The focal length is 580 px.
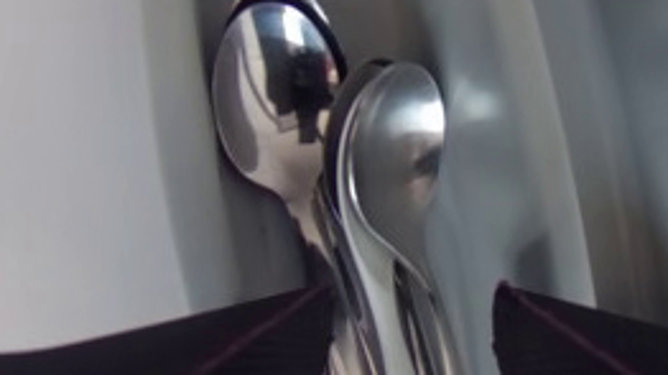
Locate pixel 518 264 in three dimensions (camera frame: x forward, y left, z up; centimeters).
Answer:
(11.2, -3.7, -1.6)

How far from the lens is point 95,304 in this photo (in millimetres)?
128

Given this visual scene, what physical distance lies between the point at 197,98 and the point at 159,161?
0.01 m

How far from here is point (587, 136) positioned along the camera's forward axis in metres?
0.14

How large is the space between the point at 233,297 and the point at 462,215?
0.05m

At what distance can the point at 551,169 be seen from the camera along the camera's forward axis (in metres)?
0.10

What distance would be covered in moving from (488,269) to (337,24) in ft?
0.21

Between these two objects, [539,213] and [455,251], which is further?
[455,251]

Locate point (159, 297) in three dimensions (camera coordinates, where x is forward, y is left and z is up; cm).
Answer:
(13.1, 4.2, -2.6)

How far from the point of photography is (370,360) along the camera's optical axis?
12.3 centimetres

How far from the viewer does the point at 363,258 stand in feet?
0.39

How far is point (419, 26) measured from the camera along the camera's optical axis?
128 mm

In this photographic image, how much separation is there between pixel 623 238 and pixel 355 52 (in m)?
0.09

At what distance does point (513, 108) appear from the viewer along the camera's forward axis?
106 mm

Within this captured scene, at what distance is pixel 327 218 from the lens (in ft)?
0.39

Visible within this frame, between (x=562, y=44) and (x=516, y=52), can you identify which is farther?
(x=562, y=44)

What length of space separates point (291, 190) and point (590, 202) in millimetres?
78

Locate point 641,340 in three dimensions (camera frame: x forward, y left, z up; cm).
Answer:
(6.5, -3.9, -2.0)

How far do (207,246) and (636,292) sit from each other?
10.9cm

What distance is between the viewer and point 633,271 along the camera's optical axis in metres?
0.14
